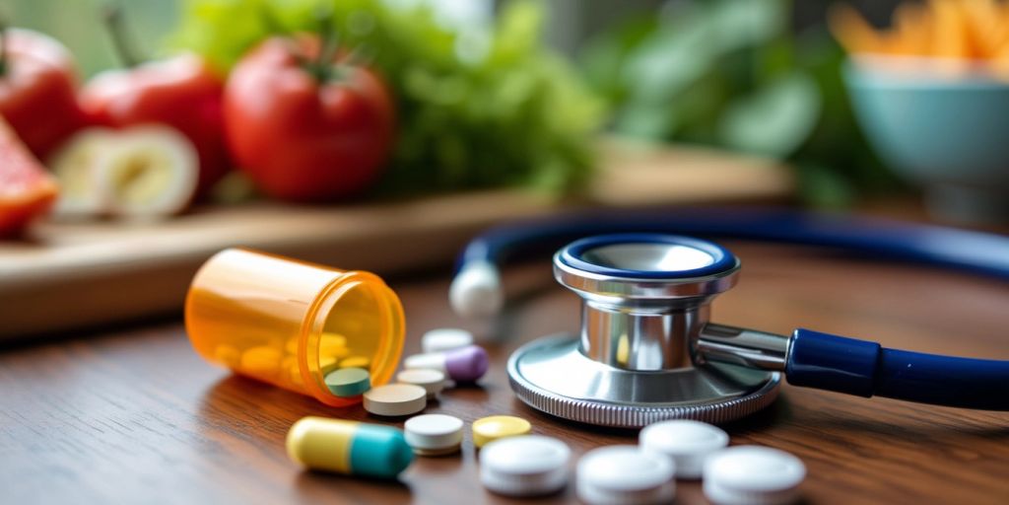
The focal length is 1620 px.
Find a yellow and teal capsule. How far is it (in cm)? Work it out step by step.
Location: (348, 448)
Edge pixels: (288, 438), (413, 456)
Span in the image = sqrt((413 - 288)^2 + (456 - 438)^2) = 126 px
Actual span ≈ 2.3 cm
Distance from the camera = focal length * actual span / span in the image = 1620 * 2.3 / 126 = 29.6 cm
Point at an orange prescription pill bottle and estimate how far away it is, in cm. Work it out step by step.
Location: (293, 322)
Edge pixels: (185, 301), (402, 341)
Span in the image = sqrt((402 - 185)^2 + (341 - 301)^2) = 221 px
Actual span ≈ 4.7 cm
Distance from the camera = focal length * actual span / span in the image = 1620 * 4.7 / 221 = 34.5 cm
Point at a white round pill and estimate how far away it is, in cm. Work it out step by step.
Location: (524, 466)
Edge pixels: (480, 468), (568, 462)
Span in the image = sqrt((568 - 480)^2 + (468 - 462)^2) = 88 px
Actual span ≈ 1.6 cm
Distance from the camera = focal length * actual span / span in the image = 1620 * 1.6 / 88 = 29.5 cm
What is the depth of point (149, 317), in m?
0.419
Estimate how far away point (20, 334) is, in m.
0.393
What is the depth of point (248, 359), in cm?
34.9
